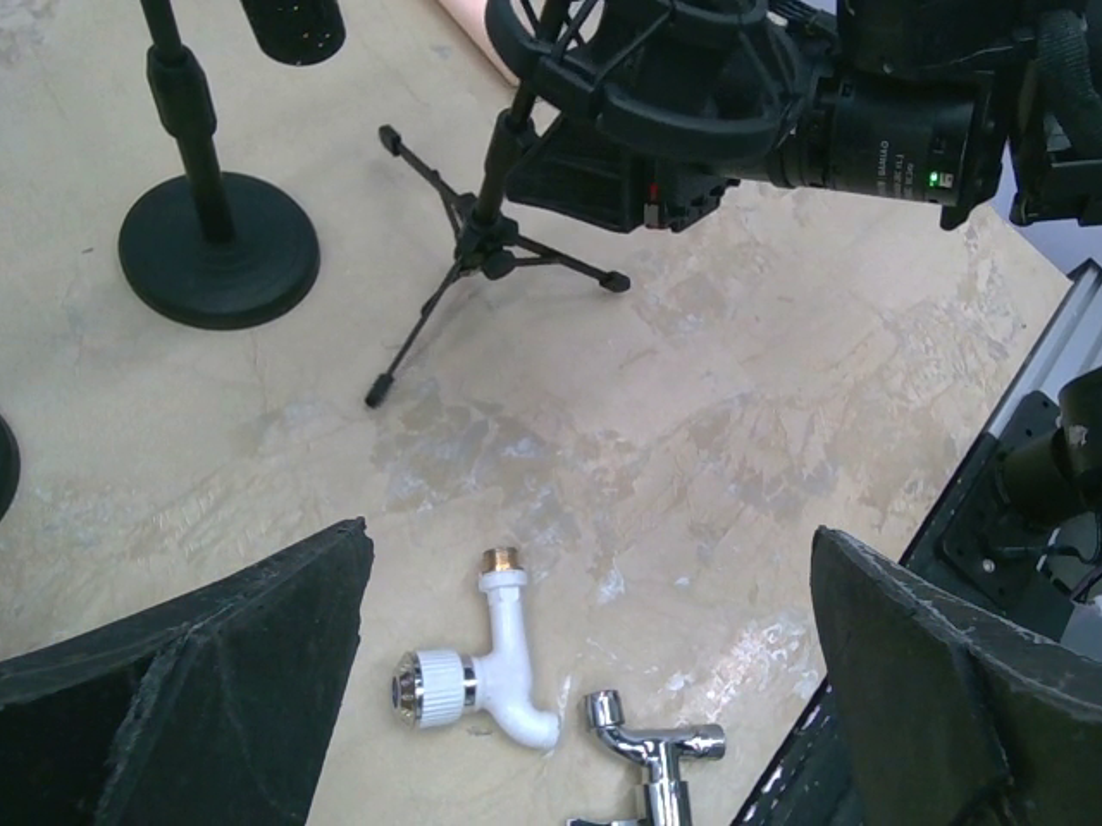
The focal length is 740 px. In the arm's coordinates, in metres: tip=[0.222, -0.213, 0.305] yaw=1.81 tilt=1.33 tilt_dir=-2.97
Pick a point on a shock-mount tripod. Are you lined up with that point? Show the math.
Shock-mount tripod: at (484, 231)
Going straight down, the gripper lands at: (465, 697)
Gap right in the image ≈ -0.021 m, ignoring height (the point only appears right of the landing spot because of the viewpoint)
Gap up in the image ≈ 0.240 m
Image right, in the arm's axes = (cos(yaw), sin(yaw)) = (cos(1.81), sin(1.81)) = (-0.237, 0.972)
Image up, in the arm's axes = (-sin(yaw), cos(yaw)) = (-0.972, -0.237)
Move = gap right · image right + gap up · image up = -0.021 · (-0.237, 0.972) + 0.240 · (-0.972, -0.237) = (-0.228, -0.077) m
Goal = tip + move = (0.222, -0.213) + (-0.228, -0.077) = (-0.006, -0.290) m
Distance to move = √((-0.228)² + (-0.077)²) = 0.241 m
Lined up (within 0.02 m)? 0.241 ≥ 0.02, so no
